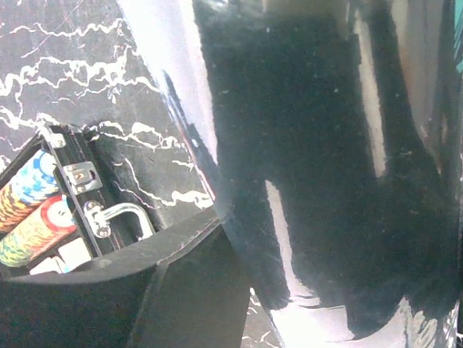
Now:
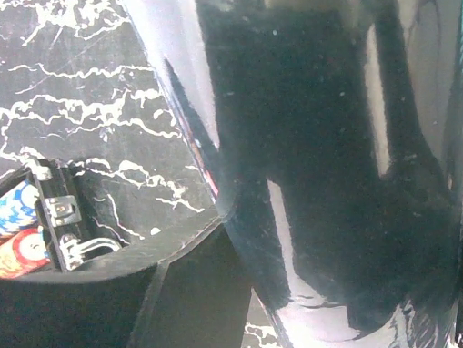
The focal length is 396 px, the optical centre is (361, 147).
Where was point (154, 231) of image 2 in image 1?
[174, 195]
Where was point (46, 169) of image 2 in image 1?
[60, 136]
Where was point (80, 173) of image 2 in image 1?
[95, 137]
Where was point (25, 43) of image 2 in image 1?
[20, 1]
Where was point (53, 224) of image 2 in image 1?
[74, 192]
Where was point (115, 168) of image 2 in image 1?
[128, 130]
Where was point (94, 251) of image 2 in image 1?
[118, 217]
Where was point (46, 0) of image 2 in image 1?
out of view
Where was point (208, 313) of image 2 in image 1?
on the gripper
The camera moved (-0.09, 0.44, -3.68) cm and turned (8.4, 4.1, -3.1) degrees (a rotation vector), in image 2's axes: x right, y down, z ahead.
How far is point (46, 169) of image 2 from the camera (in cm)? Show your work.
In image 1: (60, 136)
Lens distortion: too large to triangulate
Depth ≈ 38.1 cm
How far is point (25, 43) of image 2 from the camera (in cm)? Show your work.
In image 1: (20, 1)
Lens distortion: too large to triangulate
Depth ≈ 43.6 cm
